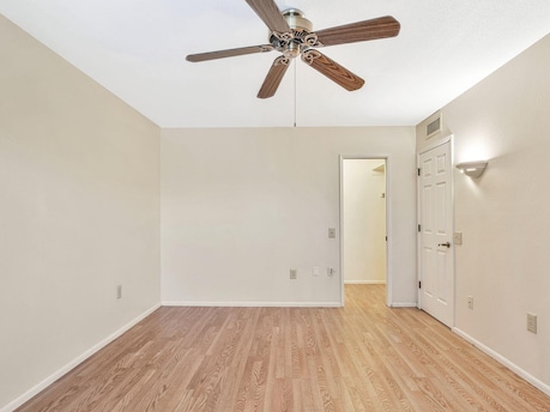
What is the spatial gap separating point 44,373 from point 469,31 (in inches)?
145

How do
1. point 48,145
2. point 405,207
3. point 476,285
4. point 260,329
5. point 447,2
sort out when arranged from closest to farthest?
point 447,2
point 48,145
point 476,285
point 260,329
point 405,207

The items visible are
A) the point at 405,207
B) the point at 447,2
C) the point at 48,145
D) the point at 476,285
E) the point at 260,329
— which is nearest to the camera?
the point at 447,2

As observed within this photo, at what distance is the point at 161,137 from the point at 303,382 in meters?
3.49

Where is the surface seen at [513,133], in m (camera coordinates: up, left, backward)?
(0.55, -1.82, -2.26)

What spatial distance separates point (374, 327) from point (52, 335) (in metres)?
2.88

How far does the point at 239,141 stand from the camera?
13.7 ft

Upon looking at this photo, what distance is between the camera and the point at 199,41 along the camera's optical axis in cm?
214

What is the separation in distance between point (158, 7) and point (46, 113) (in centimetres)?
114

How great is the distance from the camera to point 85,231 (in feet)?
8.65

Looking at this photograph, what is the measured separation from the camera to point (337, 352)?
259 cm

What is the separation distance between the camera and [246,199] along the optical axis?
4138mm

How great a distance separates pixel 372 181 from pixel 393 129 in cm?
170

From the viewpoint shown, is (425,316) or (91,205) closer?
(91,205)

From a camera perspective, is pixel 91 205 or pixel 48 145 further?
pixel 91 205

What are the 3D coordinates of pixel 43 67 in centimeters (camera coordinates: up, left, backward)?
(95, 159, -220)

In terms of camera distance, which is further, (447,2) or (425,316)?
(425,316)

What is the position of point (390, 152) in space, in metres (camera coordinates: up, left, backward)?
(0.71, -1.55, -4.04)

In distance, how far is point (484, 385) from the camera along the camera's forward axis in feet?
6.63

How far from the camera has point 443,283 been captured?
3.25m

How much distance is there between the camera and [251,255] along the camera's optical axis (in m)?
4.10

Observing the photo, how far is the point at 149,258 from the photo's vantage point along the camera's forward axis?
382 centimetres

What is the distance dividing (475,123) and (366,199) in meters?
2.95
